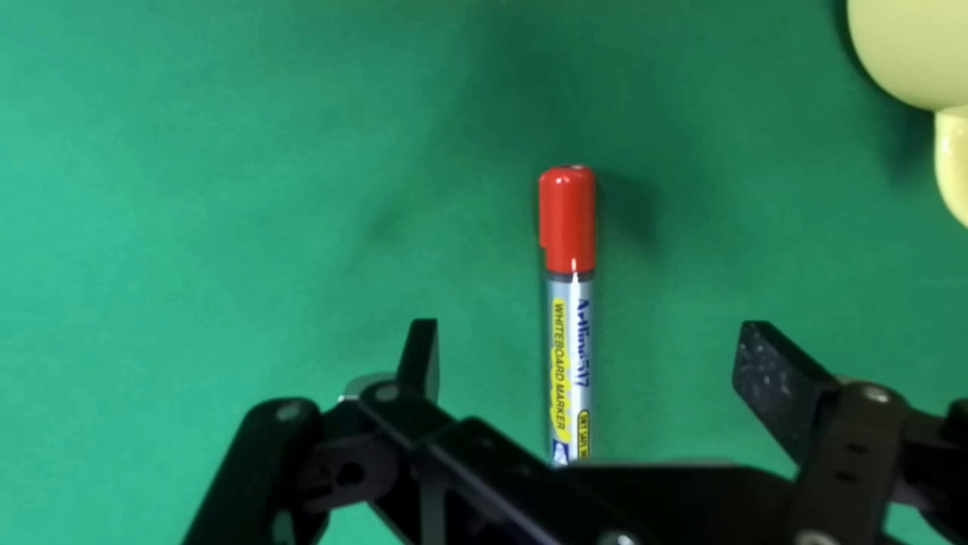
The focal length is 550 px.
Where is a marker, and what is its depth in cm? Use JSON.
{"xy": [568, 226], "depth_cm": 19.6}
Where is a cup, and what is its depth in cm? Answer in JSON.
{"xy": [919, 54], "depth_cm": 16.0}
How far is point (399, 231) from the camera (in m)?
0.206
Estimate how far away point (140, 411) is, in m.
0.228
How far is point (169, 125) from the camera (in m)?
0.191
